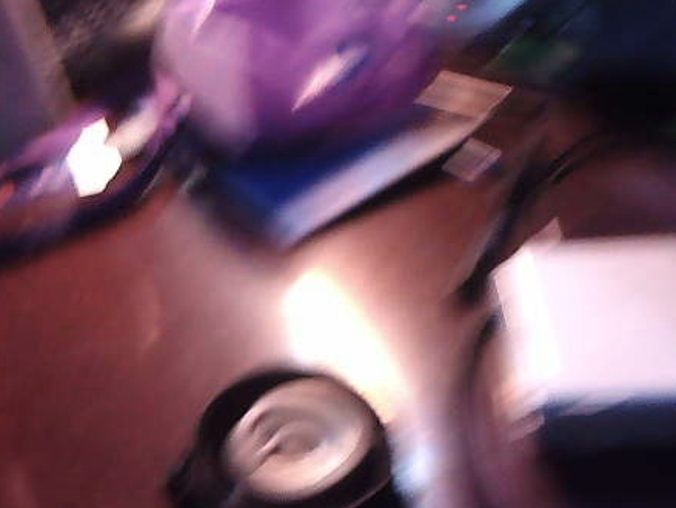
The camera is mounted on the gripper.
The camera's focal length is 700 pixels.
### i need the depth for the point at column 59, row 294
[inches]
13.7 in

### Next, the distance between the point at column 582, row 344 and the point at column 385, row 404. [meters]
0.077 m

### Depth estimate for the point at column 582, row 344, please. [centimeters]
24.2 cm

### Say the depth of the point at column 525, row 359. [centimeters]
24.0 cm

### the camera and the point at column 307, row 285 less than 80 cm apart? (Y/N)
Y

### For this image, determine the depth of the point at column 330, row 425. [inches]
8.4 in

